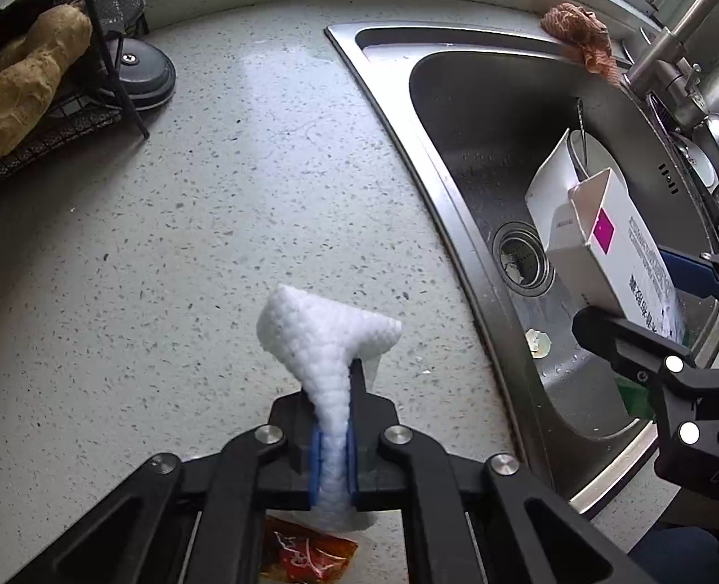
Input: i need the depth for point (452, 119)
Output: About 12.1 inches from the camera.
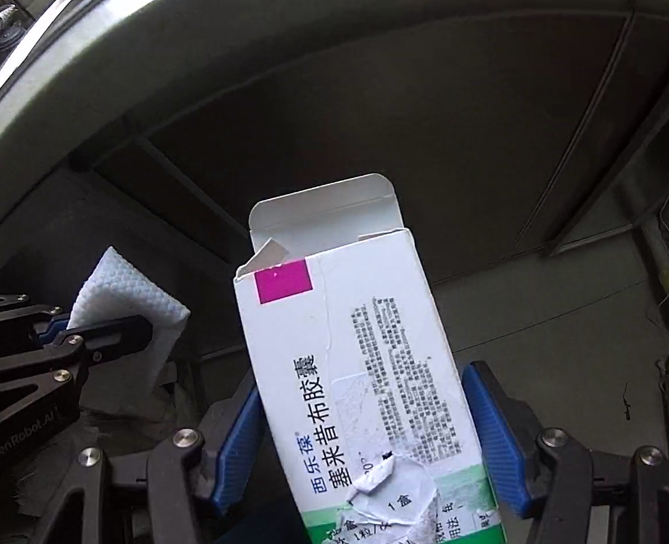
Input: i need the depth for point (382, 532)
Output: About 3.2 inches from the camera.
